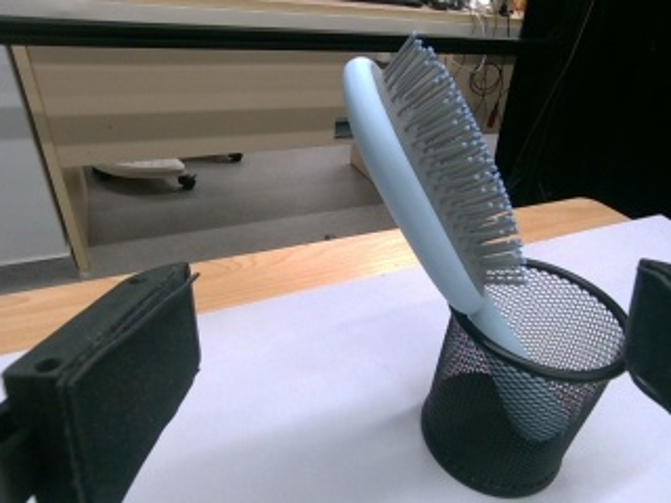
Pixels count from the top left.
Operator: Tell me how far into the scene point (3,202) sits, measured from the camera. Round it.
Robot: approximately 118 cm
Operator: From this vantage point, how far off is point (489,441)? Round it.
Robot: approximately 22 cm
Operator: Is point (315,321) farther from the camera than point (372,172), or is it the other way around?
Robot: point (315,321)
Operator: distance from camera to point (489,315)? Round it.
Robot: approximately 20 cm
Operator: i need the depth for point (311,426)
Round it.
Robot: approximately 27 cm
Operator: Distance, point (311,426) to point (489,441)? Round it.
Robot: approximately 10 cm
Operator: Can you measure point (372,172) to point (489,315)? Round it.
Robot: approximately 9 cm
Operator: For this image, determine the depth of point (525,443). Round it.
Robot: approximately 22 cm
